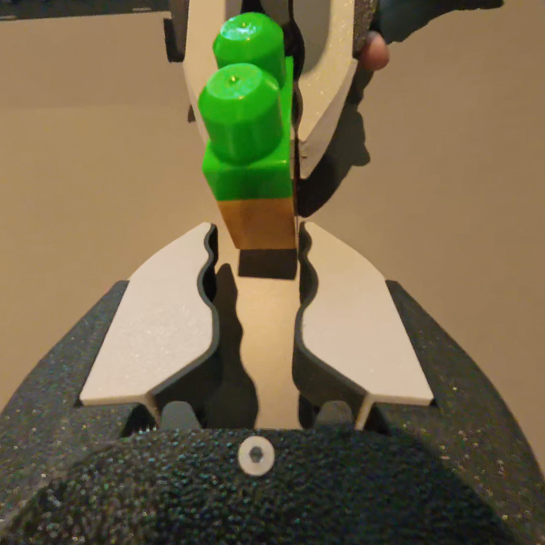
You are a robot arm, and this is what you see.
Input: Find the depth of point (125, 495). Measure in centimetres. Just the number.
Output: 4.6
Input: How far apart are point (406, 158) and point (402, 330) in real space, point to point (centimetres)? Just the number.
Output: 15.3
Input: Compare point (133, 377) with point (328, 221): which one is closer to the camera?
Output: point (133, 377)
